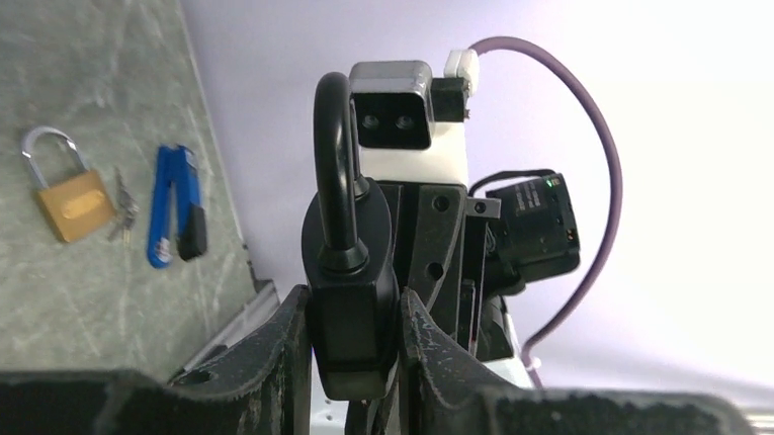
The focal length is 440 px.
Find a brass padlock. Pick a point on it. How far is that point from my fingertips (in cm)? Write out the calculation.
Where the fingertips would meet: pixel (362, 297), depth ≈ 14.9 cm
Brass padlock: pixel (76, 204), depth ≈ 40.3 cm
Forward = object depth − fingertip depth = 40.3 − 14.9 = 25.4 cm
Right of the fingertips ≈ -27.7 cm
Down from the fingertips ≈ -5.5 cm
Total distance = √(forward² + right² + down²) = √(25.4² + (-27.7)² + (-5.5)²) = 38.0 cm
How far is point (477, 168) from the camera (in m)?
0.655
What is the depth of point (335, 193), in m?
0.101
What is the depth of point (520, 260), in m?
0.292
